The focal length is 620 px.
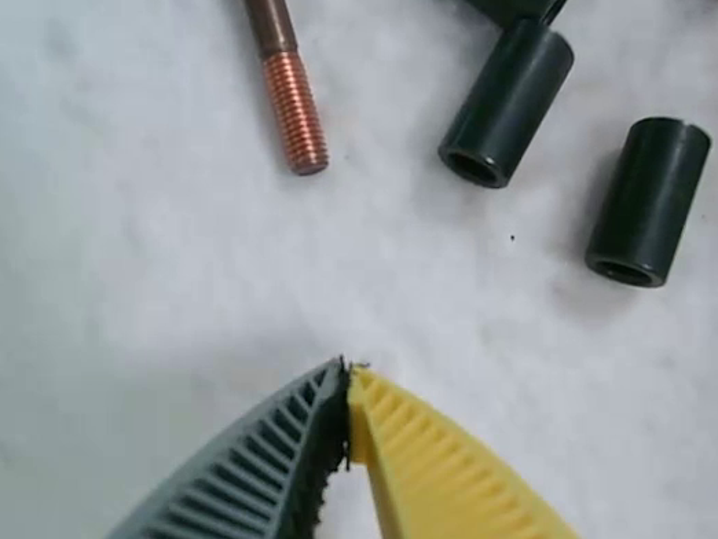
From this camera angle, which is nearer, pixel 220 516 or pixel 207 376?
pixel 220 516

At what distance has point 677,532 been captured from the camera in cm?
13.2

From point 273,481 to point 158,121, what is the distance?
0.099 metres

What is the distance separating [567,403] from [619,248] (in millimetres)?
37

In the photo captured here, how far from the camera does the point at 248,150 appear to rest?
154 millimetres

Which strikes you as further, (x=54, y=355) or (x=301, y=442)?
(x=54, y=355)

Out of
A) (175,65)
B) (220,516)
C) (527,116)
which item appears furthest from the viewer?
(175,65)

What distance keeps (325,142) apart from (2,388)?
0.310 ft

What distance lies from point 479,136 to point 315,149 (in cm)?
3.8

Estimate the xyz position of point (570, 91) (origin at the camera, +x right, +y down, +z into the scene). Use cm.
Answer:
(5.2, -4.4, 15.1)

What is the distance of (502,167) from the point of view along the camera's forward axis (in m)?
0.137

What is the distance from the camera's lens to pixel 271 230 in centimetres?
15.0

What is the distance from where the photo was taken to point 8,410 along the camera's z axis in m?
0.147

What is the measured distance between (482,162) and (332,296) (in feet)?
0.151

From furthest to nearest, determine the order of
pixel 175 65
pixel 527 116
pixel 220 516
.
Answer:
pixel 175 65 > pixel 527 116 > pixel 220 516

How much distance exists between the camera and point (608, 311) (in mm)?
142

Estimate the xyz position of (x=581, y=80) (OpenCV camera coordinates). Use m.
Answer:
(0.055, -0.046, 0.151)

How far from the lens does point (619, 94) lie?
15.0 centimetres

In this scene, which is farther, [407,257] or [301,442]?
[407,257]

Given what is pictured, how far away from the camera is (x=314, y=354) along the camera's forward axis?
144mm

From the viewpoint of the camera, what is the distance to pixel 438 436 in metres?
0.105

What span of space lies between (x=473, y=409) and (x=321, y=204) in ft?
0.198

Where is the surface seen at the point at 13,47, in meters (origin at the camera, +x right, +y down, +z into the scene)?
(-0.087, -0.056, 0.163)
